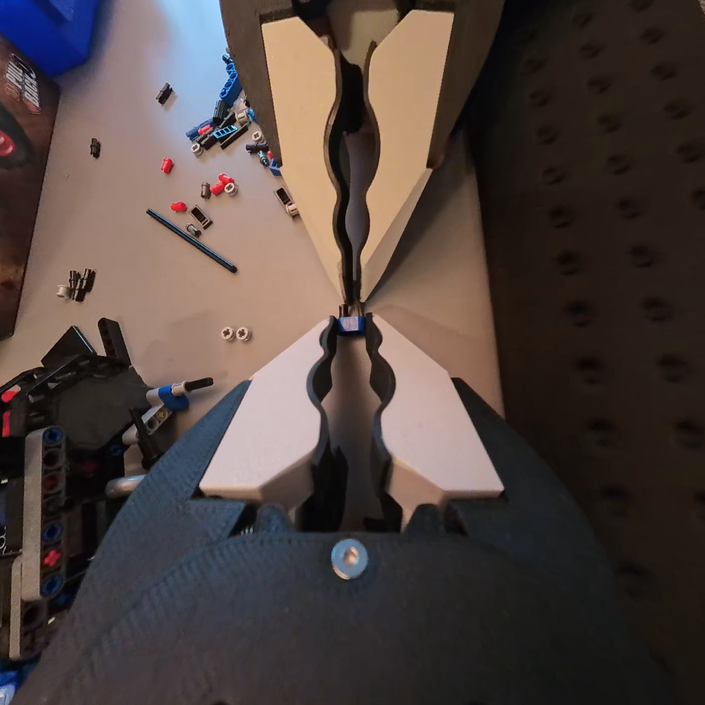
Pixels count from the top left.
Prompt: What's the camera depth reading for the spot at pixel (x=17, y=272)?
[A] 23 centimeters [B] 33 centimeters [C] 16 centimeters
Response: [A]

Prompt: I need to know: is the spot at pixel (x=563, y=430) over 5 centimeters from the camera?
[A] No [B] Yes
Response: [B]

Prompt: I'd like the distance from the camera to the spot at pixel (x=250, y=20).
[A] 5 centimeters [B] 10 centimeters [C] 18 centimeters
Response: [B]

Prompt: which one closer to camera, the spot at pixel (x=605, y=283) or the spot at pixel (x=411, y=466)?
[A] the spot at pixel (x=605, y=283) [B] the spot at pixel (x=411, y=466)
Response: [B]

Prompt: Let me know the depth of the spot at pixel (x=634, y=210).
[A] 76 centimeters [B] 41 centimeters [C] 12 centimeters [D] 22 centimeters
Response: [C]

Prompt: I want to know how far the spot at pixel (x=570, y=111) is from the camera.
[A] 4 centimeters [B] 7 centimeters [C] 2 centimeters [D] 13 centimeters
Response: [D]

